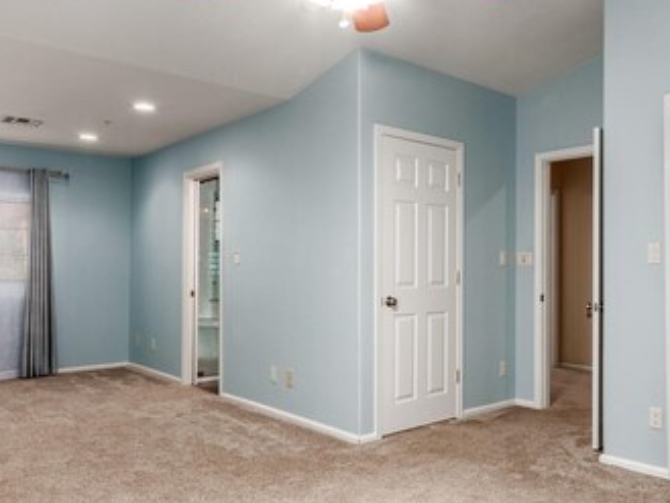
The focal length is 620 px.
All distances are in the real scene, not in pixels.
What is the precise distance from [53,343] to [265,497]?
4.62 m

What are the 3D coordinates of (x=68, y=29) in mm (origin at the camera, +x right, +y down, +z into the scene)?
(-1511, -1278, 3807)

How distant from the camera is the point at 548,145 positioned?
4871mm

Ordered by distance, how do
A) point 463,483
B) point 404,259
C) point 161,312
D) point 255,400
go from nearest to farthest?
point 463,483
point 404,259
point 255,400
point 161,312

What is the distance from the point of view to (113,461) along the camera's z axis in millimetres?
3876

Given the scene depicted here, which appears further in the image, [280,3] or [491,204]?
[491,204]

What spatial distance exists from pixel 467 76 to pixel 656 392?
2664mm

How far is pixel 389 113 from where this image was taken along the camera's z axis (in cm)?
432

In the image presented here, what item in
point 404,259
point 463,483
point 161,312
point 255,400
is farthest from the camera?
point 161,312

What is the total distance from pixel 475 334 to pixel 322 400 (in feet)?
4.28

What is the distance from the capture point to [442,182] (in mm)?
4625

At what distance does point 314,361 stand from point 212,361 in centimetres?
248

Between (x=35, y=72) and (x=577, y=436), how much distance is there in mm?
4364

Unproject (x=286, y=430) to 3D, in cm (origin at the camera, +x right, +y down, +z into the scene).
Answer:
(-32, 126, 445)

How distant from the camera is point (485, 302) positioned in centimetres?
489

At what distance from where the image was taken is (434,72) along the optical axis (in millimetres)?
4590

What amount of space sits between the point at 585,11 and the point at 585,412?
294 cm

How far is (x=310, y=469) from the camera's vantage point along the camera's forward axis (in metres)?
3.58

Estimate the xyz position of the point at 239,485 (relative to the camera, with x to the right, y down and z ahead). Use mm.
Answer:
(-488, 1238, 3363)

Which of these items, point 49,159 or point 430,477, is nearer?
point 430,477

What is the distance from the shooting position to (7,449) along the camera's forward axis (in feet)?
13.8

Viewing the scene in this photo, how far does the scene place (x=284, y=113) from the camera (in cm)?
502

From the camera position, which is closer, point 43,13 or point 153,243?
point 43,13
